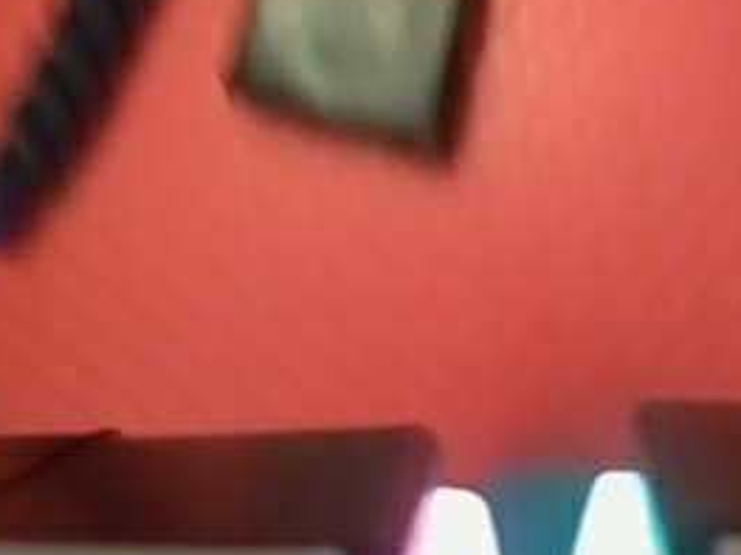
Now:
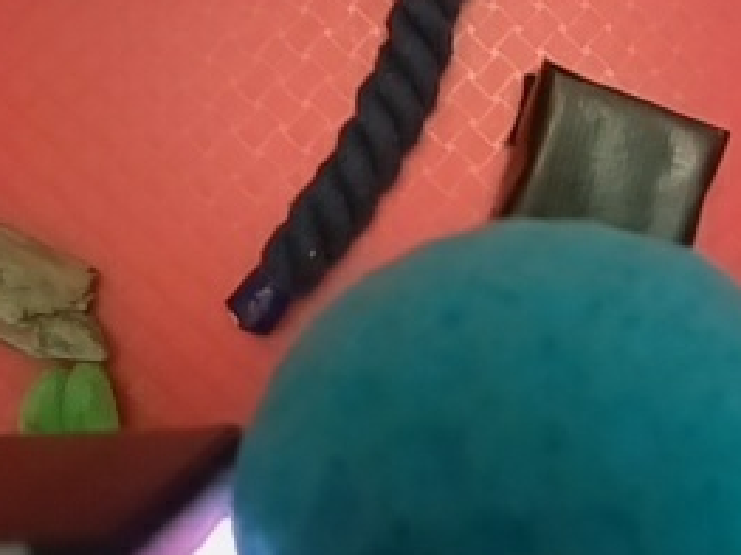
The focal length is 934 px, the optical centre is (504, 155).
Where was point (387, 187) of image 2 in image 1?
[118, 72]
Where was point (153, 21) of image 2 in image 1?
out of view
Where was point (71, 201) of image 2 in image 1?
out of view
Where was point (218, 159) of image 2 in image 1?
out of view
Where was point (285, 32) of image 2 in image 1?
out of view
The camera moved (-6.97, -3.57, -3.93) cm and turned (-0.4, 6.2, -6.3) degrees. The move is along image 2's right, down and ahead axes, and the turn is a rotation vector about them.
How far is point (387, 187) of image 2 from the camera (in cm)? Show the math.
Same point in image 1: (118, 72)
Lens distortion: small
With the camera's turn undone = (118, 72) rotated by (0.4, -6.2, 6.3) degrees = (6, 11)
Disparity in x = 6 - 387 = -381 px
Pixels from centre = 6 - 504 = -498 px
Depth = (focal length · move right - pixels from centre · move ahead) / disparity = (934 · (-6.97) - (-498) · (-3.93)) / (-381) = (-6509.98 - 1957.14) / (-381) = -8467.12 / (-381) = 22.2 cm
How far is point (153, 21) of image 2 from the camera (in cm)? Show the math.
Same point in image 1: out of view, so can't triangulate
Depth by eye ≈ 21.8 cm
